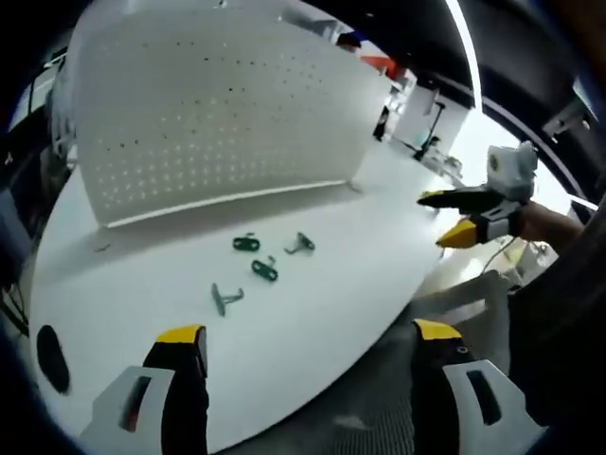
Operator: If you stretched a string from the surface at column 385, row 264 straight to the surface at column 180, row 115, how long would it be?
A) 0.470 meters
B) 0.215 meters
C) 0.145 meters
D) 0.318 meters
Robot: A) 0.470 meters
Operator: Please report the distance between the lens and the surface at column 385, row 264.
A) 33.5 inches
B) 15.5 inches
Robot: B) 15.5 inches
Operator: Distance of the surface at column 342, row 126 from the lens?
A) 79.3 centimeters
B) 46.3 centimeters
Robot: B) 46.3 centimeters
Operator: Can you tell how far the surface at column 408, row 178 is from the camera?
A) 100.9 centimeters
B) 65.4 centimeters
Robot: A) 100.9 centimeters
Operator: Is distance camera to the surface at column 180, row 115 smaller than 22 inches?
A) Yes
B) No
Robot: A) Yes
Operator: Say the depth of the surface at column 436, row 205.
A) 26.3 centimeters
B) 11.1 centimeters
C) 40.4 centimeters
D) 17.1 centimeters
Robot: A) 26.3 centimeters
